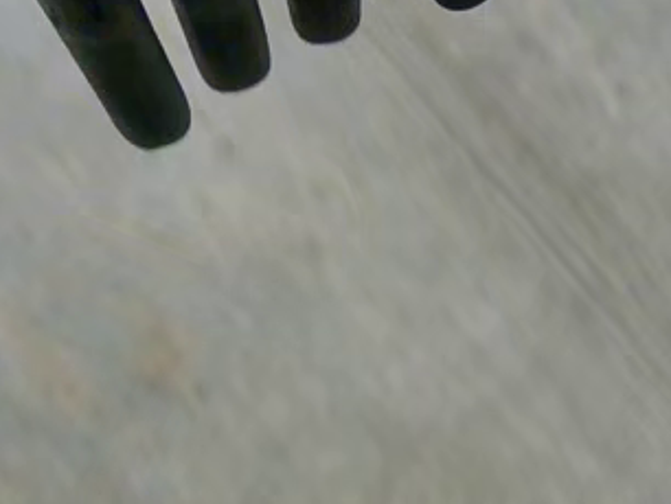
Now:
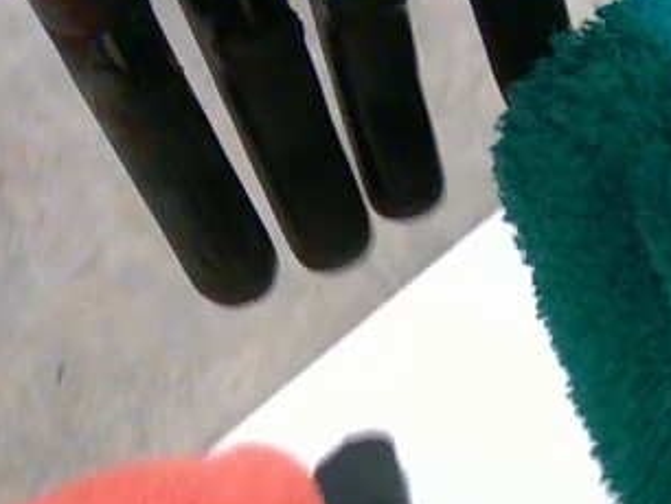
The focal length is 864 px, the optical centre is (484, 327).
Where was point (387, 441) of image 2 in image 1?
out of view
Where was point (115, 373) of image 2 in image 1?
out of view
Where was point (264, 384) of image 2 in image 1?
out of view
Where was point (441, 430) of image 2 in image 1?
out of view
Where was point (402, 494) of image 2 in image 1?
out of view
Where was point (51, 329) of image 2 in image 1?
out of view
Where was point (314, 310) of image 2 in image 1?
out of view
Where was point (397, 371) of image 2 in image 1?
out of view
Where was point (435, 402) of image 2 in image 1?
out of view
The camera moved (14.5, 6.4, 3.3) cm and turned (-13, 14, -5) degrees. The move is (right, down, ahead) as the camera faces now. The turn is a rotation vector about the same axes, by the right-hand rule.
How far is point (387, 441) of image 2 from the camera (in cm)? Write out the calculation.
In image 1: out of view, so can't triangulate
Depth by eye: about 34.4 cm
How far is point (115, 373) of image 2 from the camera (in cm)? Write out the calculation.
In image 1: out of view, so can't triangulate
Depth by eye: about 55.2 cm
